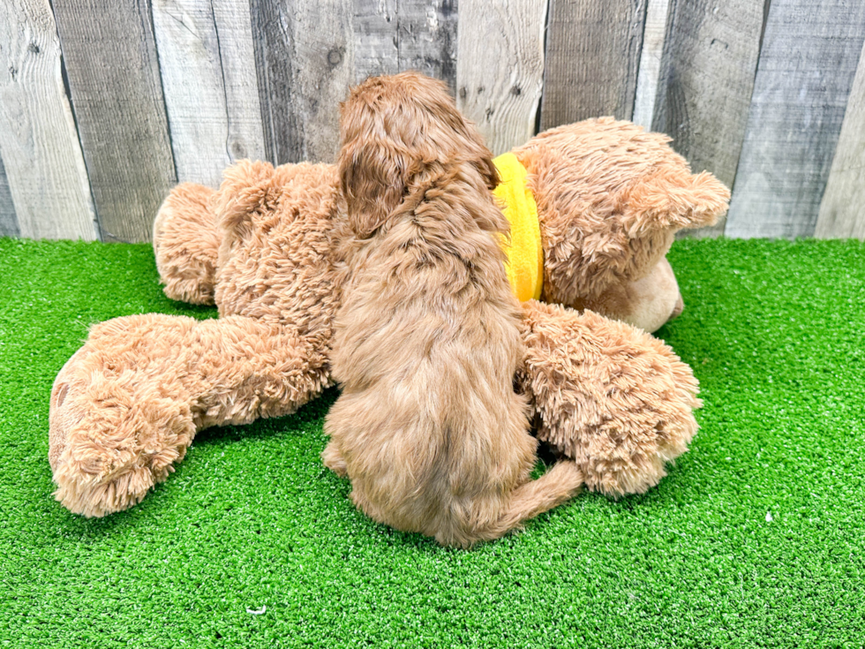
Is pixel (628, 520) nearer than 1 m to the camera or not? Yep
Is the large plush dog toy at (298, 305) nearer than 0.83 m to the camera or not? Yep
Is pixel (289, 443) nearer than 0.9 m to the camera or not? Yep
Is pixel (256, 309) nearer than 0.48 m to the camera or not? Nope
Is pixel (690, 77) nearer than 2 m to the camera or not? Yep
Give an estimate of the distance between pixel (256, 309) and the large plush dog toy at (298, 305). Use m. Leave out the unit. 0.037
